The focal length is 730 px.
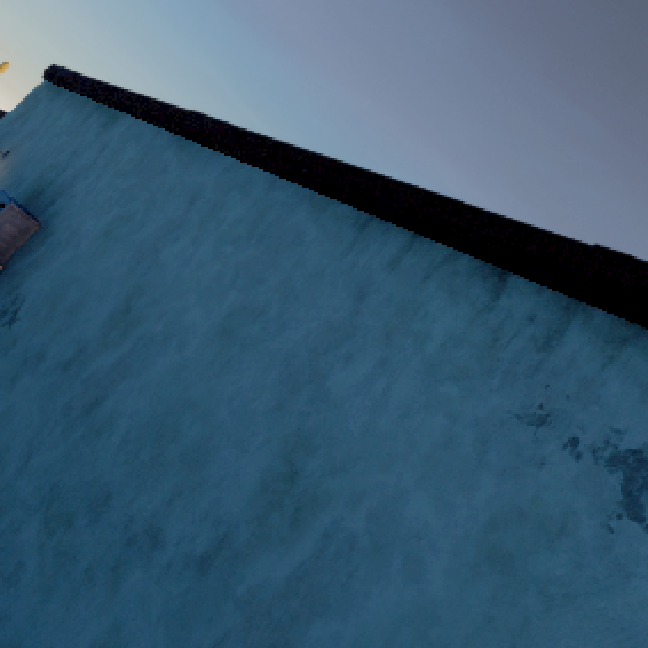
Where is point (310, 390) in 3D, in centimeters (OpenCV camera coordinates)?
(-5, 33, 426)

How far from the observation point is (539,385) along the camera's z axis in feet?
11.0

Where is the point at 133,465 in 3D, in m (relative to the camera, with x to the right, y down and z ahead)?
(-1.08, 0.78, 4.85)

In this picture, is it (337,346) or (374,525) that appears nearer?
(374,525)

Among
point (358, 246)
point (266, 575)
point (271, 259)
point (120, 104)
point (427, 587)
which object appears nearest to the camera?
point (427, 587)

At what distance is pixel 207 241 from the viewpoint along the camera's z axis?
583 cm

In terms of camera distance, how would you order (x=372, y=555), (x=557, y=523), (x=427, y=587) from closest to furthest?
(x=557, y=523) → (x=427, y=587) → (x=372, y=555)

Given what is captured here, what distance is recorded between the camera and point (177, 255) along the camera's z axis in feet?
19.6

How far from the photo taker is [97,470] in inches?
199

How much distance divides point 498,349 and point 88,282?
4.14 m

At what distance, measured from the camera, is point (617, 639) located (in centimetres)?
268

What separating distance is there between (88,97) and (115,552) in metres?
6.87

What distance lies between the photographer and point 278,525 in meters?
3.90

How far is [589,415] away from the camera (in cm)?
313

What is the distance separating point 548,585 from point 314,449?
1441mm

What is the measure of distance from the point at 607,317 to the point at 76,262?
16.7ft

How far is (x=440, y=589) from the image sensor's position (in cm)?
319

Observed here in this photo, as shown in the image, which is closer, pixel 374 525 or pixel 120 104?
pixel 374 525

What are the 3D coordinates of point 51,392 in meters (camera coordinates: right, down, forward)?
(-1.92, 0.42, 5.92)

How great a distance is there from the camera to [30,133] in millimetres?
10165

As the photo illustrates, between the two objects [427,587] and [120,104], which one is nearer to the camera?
[427,587]

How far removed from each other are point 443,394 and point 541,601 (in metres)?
1.04

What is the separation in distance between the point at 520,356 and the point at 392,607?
1.18 m
